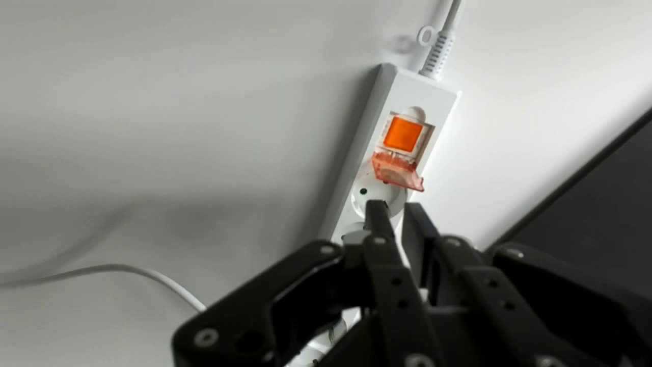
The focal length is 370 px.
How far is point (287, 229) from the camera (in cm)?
31.3
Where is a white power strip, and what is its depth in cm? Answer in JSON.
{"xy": [410, 103], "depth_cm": 24.5}
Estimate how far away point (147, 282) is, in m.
0.33
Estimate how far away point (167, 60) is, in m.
0.26
